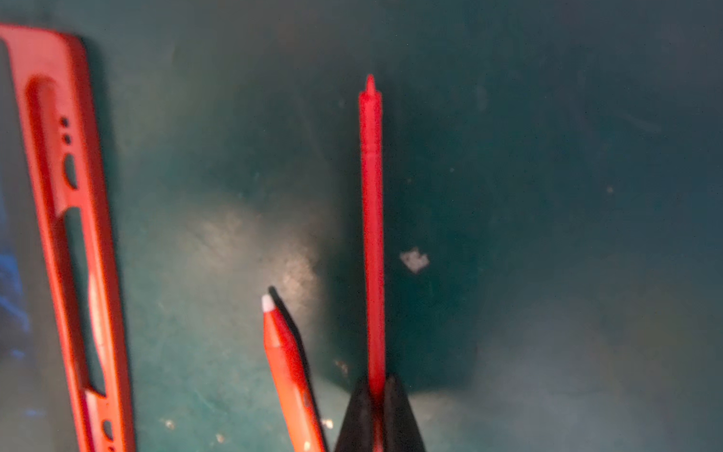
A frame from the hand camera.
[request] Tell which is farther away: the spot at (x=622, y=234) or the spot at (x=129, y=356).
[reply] The spot at (x=129, y=356)
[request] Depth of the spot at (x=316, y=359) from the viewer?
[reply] 95 mm
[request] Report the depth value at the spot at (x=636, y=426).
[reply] 91 mm
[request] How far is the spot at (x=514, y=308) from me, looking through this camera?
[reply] 84 mm
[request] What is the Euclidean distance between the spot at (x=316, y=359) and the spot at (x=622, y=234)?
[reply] 86 mm
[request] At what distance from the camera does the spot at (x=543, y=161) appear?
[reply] 73 mm
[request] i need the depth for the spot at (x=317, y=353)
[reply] 94 mm
